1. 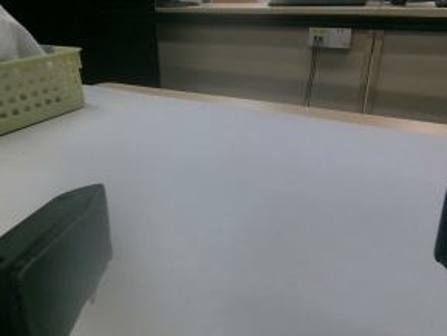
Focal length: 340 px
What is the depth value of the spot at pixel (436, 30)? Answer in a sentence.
It's about 1.24 m away.
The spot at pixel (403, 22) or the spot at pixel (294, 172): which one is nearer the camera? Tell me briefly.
The spot at pixel (294, 172).
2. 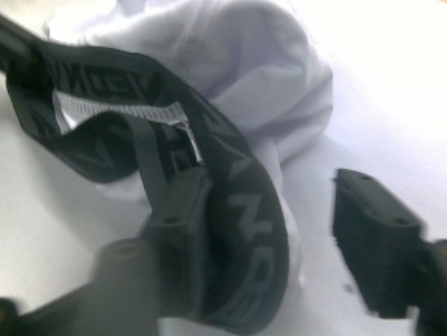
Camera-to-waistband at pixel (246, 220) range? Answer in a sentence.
It's 0.09 m away.
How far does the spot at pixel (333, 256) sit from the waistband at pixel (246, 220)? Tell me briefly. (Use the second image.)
Estimated: 0.09 m.
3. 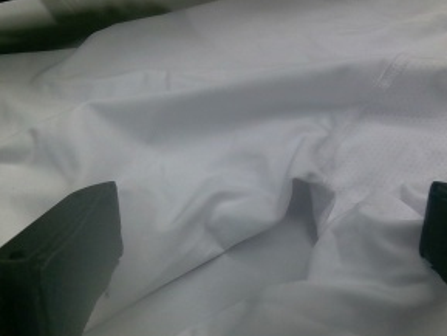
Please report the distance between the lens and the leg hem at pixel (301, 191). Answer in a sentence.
It's about 0.15 m away.
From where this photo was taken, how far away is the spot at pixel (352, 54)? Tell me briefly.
Roughly 0.21 m.
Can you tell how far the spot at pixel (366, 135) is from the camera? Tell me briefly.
About 0.16 m from the camera.
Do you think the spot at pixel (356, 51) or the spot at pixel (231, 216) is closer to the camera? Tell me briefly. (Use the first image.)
Looks like the spot at pixel (231, 216).
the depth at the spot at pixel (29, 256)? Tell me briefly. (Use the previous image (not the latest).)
About 0.17 m from the camera.
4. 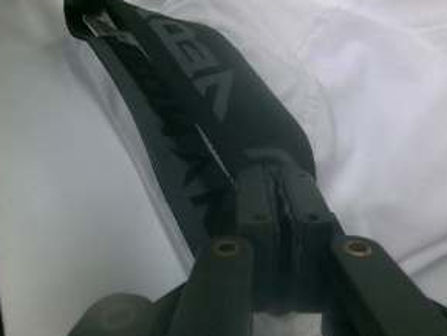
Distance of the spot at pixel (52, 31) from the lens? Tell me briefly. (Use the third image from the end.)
Approximately 0.28 m.
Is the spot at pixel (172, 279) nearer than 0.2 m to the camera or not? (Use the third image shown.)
Yes
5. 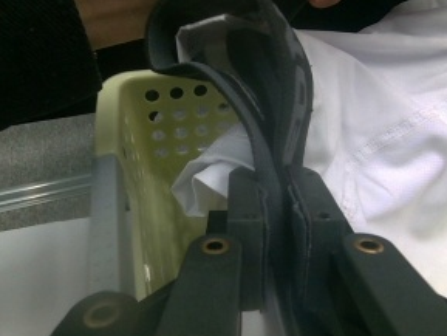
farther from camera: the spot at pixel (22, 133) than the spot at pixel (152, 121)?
Yes
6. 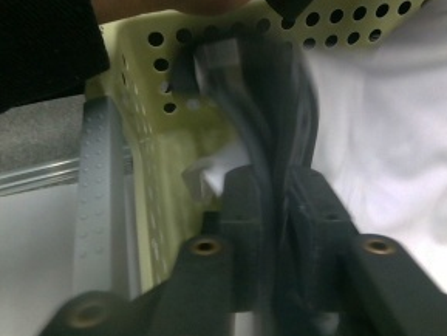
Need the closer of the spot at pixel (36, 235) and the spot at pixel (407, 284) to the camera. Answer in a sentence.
The spot at pixel (407, 284) is nearer the lens.
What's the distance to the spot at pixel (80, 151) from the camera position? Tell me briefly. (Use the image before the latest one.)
Around 1.25 m.
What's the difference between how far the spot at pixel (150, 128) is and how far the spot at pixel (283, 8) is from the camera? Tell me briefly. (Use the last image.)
Roughly 0.07 m farther from the camera.
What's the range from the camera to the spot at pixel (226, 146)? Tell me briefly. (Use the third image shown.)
About 0.16 m from the camera.
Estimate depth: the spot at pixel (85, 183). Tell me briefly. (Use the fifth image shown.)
About 1.14 m from the camera.
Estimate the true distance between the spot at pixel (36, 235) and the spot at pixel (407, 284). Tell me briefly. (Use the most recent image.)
roughly 0.19 m
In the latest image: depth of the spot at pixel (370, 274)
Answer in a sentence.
It's about 0.06 m away.
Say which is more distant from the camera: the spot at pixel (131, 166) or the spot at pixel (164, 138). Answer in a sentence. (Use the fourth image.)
The spot at pixel (131, 166), it's more distant.
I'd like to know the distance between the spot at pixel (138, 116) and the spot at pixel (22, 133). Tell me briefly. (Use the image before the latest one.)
roughly 1.31 m
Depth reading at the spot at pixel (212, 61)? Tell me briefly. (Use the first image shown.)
About 1.65 m from the camera.
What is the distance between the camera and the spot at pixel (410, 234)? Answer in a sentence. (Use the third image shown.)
The camera is 0.09 m from the spot at pixel (410, 234).
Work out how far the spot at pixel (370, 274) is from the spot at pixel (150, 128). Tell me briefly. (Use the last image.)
Somewhere around 0.18 m.
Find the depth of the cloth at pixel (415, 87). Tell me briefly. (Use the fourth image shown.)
Around 0.18 m.
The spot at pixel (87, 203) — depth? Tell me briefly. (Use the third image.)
Maybe 0.08 m.
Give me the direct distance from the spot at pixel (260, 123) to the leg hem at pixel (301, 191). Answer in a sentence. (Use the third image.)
It's about 0.04 m.
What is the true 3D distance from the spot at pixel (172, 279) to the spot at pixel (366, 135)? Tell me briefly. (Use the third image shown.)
About 0.11 m, straight-line.
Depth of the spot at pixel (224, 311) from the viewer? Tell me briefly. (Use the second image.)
Roughly 0.09 m from the viewpoint.
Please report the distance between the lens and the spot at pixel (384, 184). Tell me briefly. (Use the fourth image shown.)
Depth: 0.15 m.
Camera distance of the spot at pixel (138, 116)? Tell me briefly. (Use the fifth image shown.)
Approximately 0.22 m.
